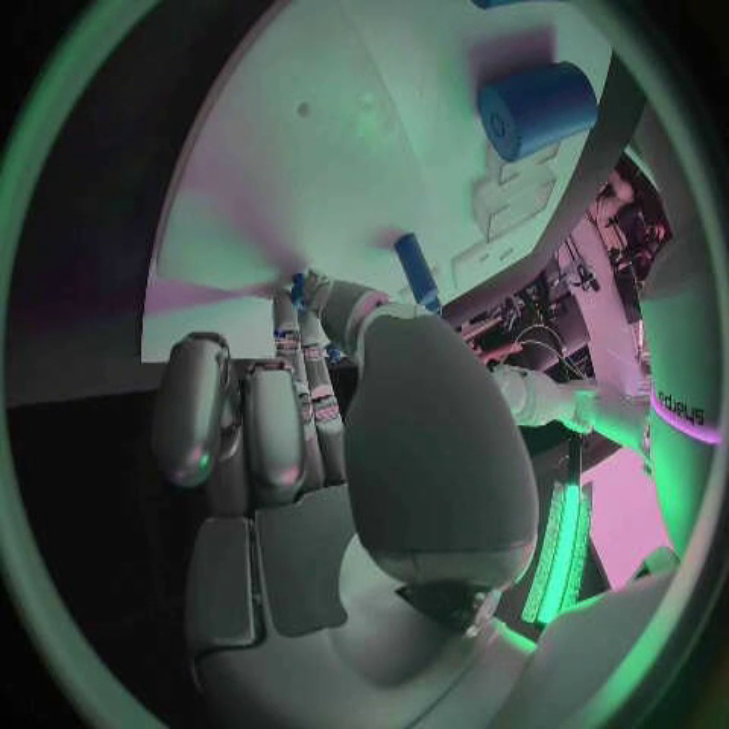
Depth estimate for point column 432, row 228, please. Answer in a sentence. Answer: The image puts point column 432, row 228 at a depth of 5.6 in.
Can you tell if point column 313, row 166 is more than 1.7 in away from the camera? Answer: yes
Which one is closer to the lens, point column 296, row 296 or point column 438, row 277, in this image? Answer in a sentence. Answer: Of point column 296, row 296 and point column 438, row 277, the lower depth value goes to point column 296, row 296.
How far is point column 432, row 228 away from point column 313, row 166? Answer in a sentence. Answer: Point column 432, row 228 and point column 313, row 166 are 4.2 in apart.
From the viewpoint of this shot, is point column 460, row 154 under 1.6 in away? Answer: no
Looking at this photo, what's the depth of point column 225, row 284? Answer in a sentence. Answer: The depth of point column 225, row 284 is 4.0 in.
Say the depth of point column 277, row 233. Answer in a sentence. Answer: The distance from the camera to point column 277, row 233 is 3.5 in.
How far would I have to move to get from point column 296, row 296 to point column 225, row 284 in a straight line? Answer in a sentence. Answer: The straight-line distance between point column 296, row 296 and point column 225, row 284 is 1.7 in.
